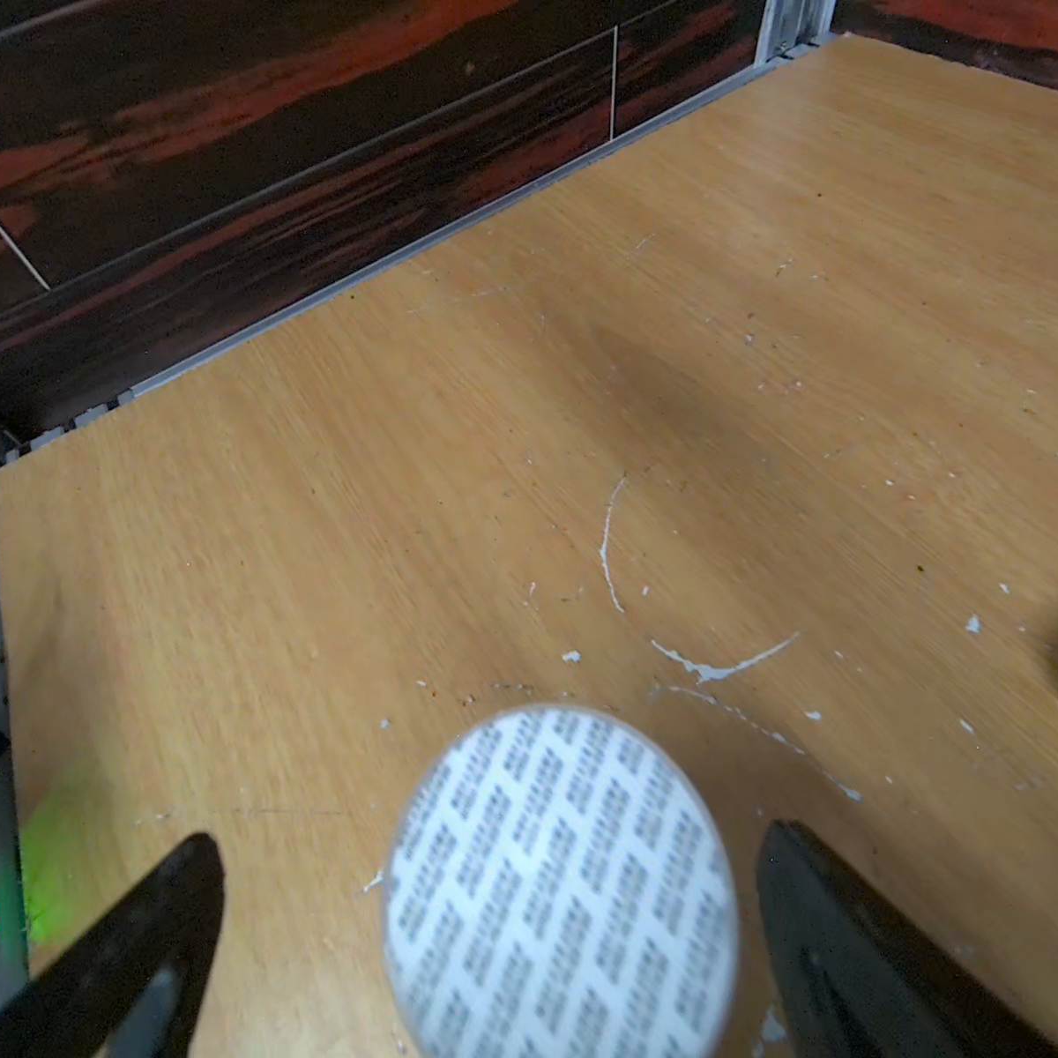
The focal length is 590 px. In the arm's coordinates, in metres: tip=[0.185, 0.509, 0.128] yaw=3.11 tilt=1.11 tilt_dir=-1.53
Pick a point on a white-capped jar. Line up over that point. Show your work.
White-capped jar: pixel (559, 879)
Where the gripper would land: (483, 861)
Offset right in the image ≈ 0.012 m
Offset up in the image ≈ -0.003 m
Image right, in the arm's axes = (cos(yaw), sin(yaw)) = (cos(3.11), sin(3.11)) = (-1.000, 0.032)
Image up, in the arm's axes = (-sin(yaw), cos(yaw)) = (-0.032, -1.000)
Move = offset right × image right + offset up × image up = 0.012 × (-1.000, 0.032) + (-0.003) × (-0.032, -1.000) = (-0.012, 0.003) m
New position = tip + move = (0.185, 0.509) + (-0.012, 0.003) = (0.173, 0.512) m
Distance to move = √((-0.012)² + 0.003²) = 0.012 m
Lined up already (within 0.02 m)? 0.012 < 0.02, so yes
